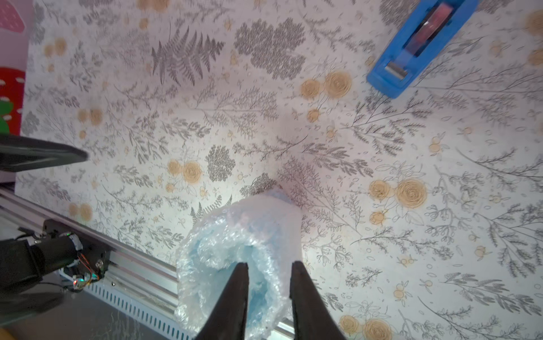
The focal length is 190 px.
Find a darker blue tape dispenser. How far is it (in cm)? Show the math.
Pixel: (438, 18)
Endpoints: (404, 24), (438, 53)
Span in the image = sqrt((438 - 404)^2 + (53 - 24)^2) = 45 px
True span ≈ 5.2 cm
Distance from the camera = focal length * true span / span in the image = 190 * 5.2 / 45 = 22.0 cm
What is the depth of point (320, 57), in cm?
29.6
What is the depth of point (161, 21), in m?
0.362
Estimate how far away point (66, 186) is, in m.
0.437
